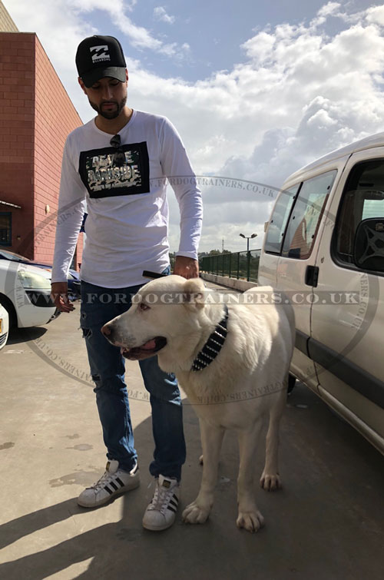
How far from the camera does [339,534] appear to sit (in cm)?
206

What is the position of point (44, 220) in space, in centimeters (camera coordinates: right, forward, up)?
(-494, 1348, 232)

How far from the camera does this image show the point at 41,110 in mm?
12734

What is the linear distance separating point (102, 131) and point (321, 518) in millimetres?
2460

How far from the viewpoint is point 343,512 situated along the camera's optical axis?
226cm

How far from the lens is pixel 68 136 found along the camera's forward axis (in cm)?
241

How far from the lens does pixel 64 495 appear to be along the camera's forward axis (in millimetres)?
2344

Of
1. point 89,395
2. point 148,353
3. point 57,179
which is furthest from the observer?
point 57,179

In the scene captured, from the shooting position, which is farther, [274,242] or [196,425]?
[274,242]

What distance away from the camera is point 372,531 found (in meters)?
2.09

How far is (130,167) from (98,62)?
541 millimetres

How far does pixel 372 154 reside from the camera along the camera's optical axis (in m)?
2.36

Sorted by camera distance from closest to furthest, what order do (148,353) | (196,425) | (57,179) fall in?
(148,353)
(196,425)
(57,179)

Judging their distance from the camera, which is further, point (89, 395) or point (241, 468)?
point (89, 395)

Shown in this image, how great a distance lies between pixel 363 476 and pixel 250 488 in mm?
1004

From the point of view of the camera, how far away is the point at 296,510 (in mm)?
2266

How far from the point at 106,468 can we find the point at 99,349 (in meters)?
0.75

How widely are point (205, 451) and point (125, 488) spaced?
591 millimetres

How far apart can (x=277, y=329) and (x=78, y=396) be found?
7.81 feet

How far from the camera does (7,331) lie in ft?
15.2

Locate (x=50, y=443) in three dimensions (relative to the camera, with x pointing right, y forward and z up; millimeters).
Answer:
(-1044, 2955, -1132)

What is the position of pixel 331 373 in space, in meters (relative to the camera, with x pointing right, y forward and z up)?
(0.91, 2.62, -0.55)

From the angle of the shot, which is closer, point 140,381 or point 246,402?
point 246,402
